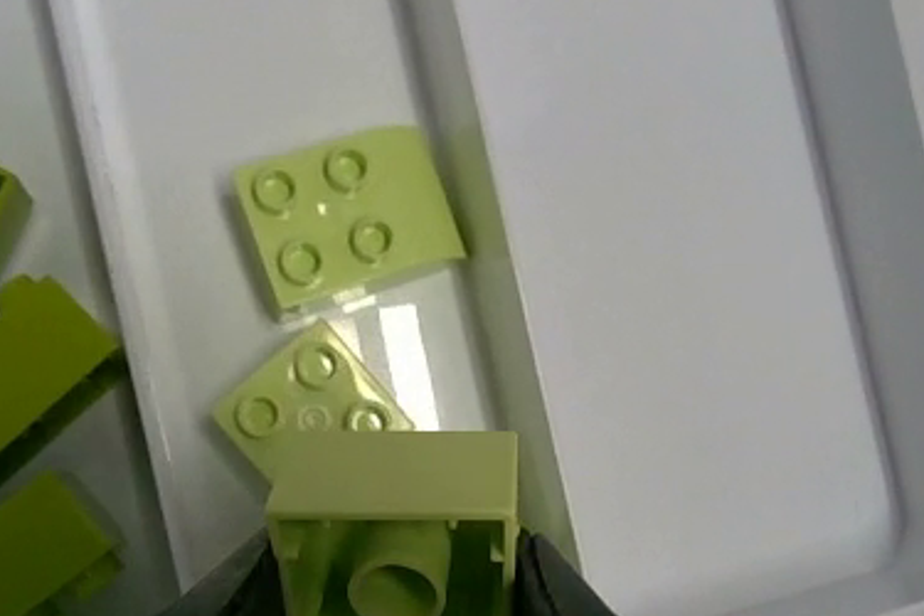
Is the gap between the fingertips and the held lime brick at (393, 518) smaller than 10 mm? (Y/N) N
